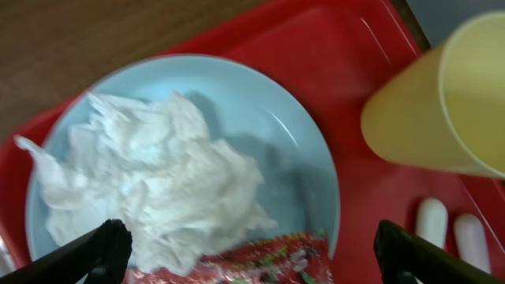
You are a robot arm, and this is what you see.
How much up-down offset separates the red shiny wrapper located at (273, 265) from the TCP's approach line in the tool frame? Down by 5.3 cm
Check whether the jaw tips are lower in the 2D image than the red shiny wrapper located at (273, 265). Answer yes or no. No
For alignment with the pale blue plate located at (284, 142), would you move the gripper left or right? Right
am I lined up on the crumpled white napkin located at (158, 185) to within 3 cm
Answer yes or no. No
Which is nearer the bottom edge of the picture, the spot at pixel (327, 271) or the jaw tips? The spot at pixel (327, 271)
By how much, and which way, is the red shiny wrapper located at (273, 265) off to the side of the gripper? Right by 1.2 cm
